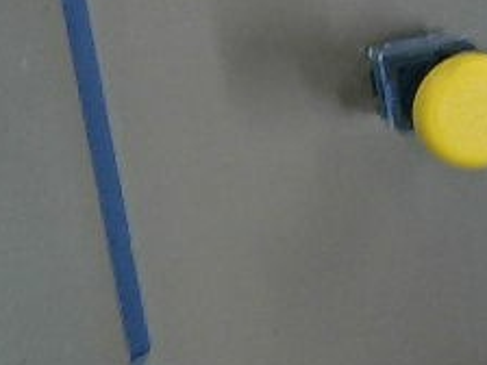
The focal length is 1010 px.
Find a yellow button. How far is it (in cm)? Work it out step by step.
Position in the image: (475, 105)
Edge pixels: (473, 53), (473, 168)
Size in the image = 168 - 53 = 115 px
Physical size: about 3.8 cm
Distance from the camera = focal length * physical size / size in the image = 1010 * 3.8 / 115 = 33.4 cm
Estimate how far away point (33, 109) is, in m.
0.403
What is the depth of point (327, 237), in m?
0.414
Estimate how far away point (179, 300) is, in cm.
41.8
